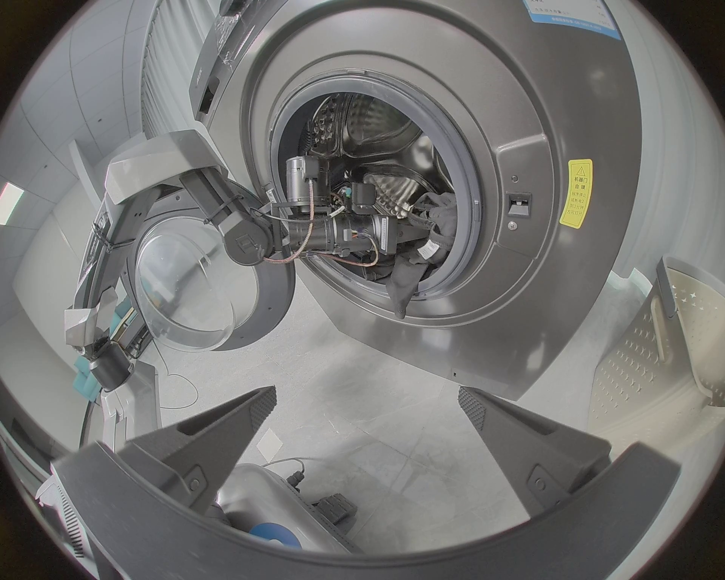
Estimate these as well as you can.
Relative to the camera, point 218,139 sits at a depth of 10.9 in.
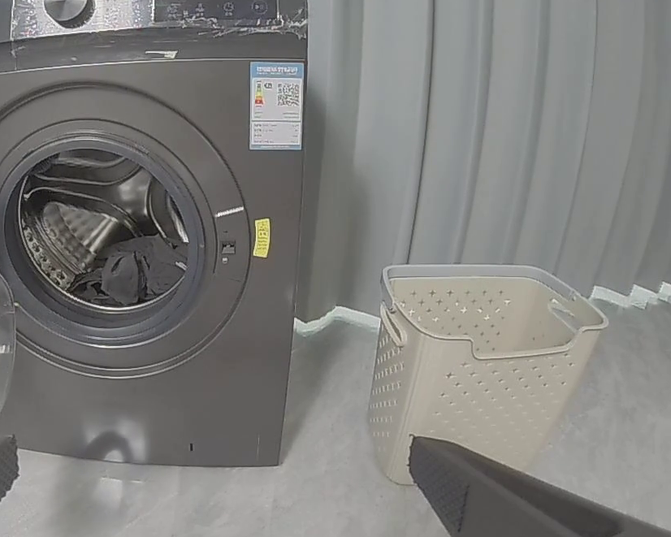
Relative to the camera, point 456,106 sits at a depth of 45.3 in.
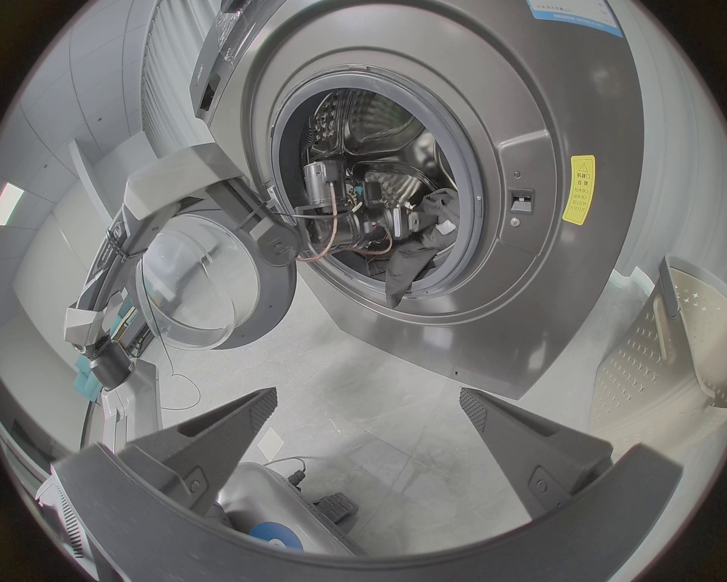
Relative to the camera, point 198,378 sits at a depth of 33.5 in.
